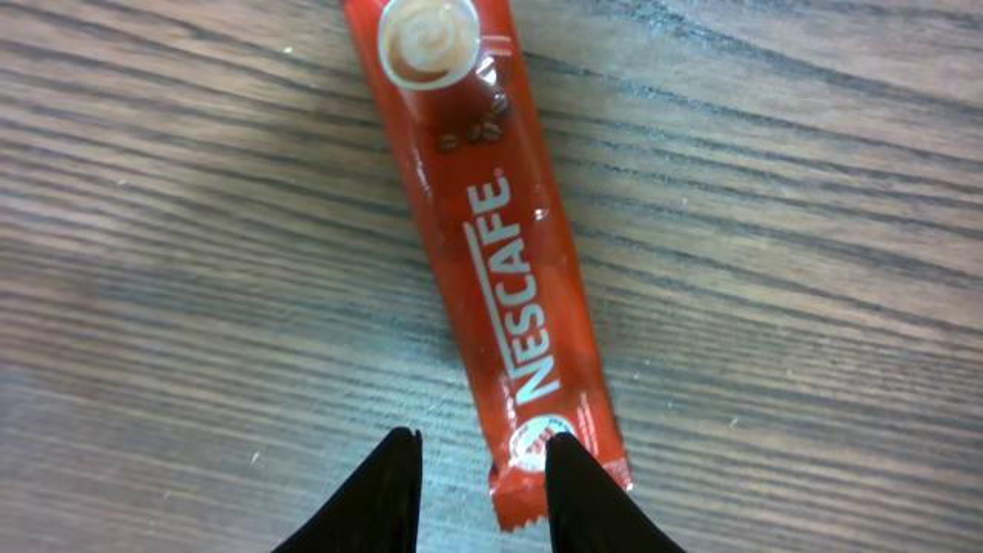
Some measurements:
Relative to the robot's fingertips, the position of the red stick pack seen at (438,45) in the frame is higher.
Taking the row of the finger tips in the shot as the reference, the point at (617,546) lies below it.
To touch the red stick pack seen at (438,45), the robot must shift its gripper 8mm to the left, 71mm up and 21mm forward.
